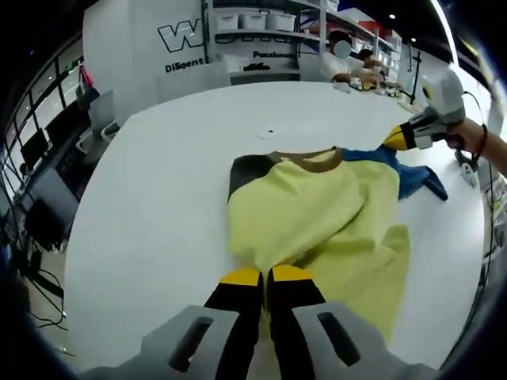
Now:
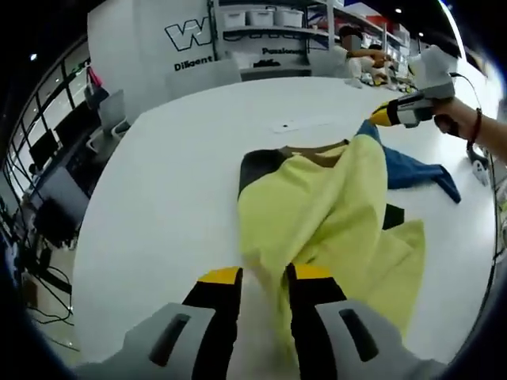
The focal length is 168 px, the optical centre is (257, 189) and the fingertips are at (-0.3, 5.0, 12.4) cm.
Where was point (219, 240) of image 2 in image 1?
[210, 242]
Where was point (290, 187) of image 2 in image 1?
[278, 191]
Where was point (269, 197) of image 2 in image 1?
[256, 201]
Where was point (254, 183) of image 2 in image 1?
[244, 187]
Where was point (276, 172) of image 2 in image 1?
[265, 176]
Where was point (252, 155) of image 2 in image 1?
[242, 160]
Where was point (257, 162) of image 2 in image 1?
[247, 167]
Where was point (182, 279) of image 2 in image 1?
[176, 281]
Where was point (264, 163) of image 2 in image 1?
[253, 168]
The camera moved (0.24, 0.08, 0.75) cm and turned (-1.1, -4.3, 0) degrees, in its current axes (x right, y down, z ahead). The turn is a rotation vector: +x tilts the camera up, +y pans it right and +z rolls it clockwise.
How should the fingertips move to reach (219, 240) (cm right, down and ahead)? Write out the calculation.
Match in image 1: (210, 242)
Lens distortion: small
With the camera's turn undone = (210, 242) rotated by (1.1, 4.3, 0) degrees = (224, 238)
Disparity in x = 224 - 219 = 5 px, too small to triangulate
Estimated depth: about 17.4 cm
Right of the camera: about -4.2 cm
Down from the camera: about 5.5 cm
From the fingertips = (right, down, depth) - fingertips = (-4.2, 5.5, 17.4) - (-0.3, 5.0, 12.4) = (-3.9, 0.5, 5.0) cm
If I closed now, would that point be between the fingertips? no
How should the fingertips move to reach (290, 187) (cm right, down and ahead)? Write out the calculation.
Match in image 1: (278, 191)
Lens distortion: small
With the camera's turn undone = (278, 191) rotated by (1.1, 4.3, 0) degrees = (291, 188)
Disparity in x = 291 - 290 = 1 px, too small to triangulate
Estimated depth: about 20.4 cm
Right of the camera = (x - centre x) * depth / focal length = (290 - 257) * 20.4 / 168 = 4.0 cm
Down from the camera = (y - centre y) * depth / focal length = (187 - 189) * 20.4 / 168 = -0.2 cm
From the fingertips = (right, down, depth) - fingertips = (4.0, -0.2, 20.4) - (-0.3, 5.0, 12.4) = (4.3, -5.2, 8.0) cm
If I closed now, would that point be between the fingertips? no
